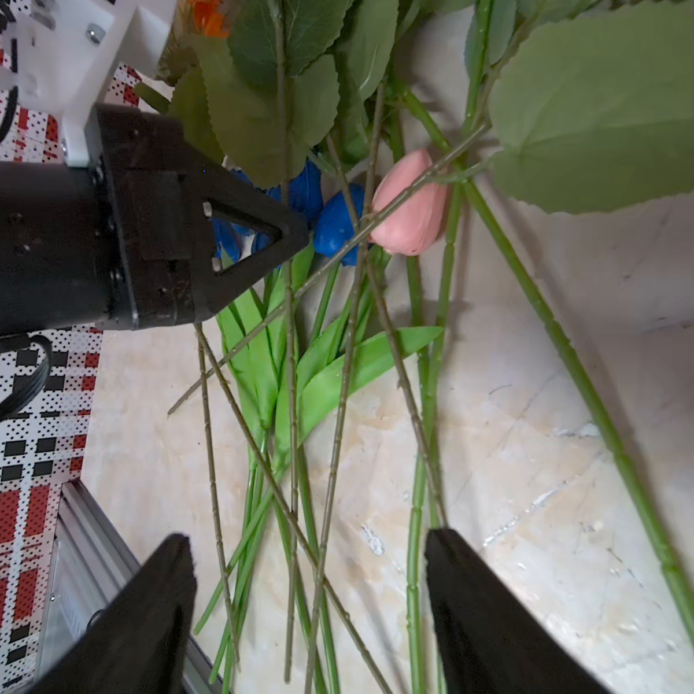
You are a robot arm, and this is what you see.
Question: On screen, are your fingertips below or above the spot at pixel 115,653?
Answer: above

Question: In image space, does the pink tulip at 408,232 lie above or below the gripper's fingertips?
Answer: above

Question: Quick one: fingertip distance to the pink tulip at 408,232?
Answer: 137 mm

